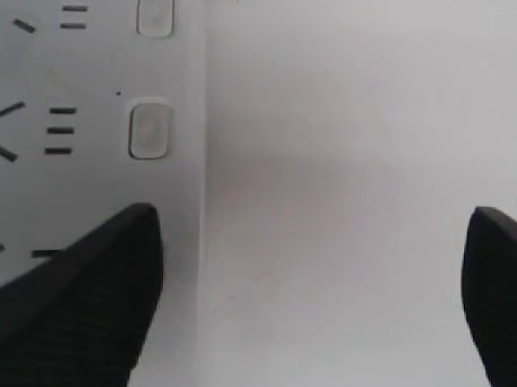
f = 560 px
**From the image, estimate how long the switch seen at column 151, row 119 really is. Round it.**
It's about 0.02 m long.

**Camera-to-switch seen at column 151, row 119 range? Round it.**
I'd say 0.17 m.

